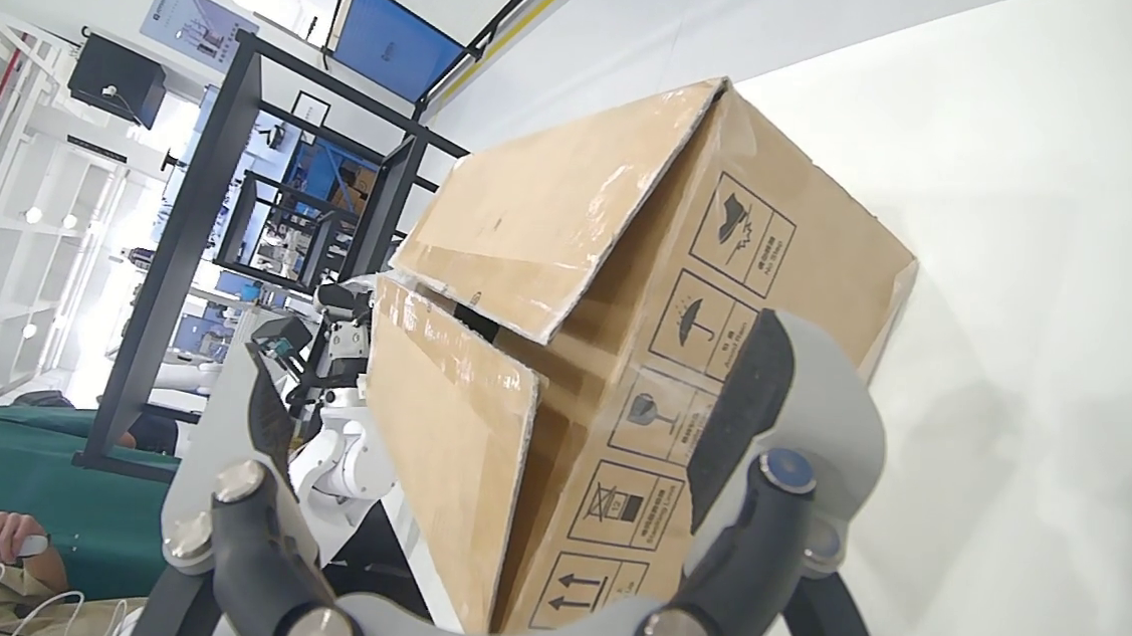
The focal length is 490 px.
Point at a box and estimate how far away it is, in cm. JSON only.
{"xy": [614, 222], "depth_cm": 17.4}
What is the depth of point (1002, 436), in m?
0.20
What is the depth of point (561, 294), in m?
0.17
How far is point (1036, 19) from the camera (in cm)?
22.9
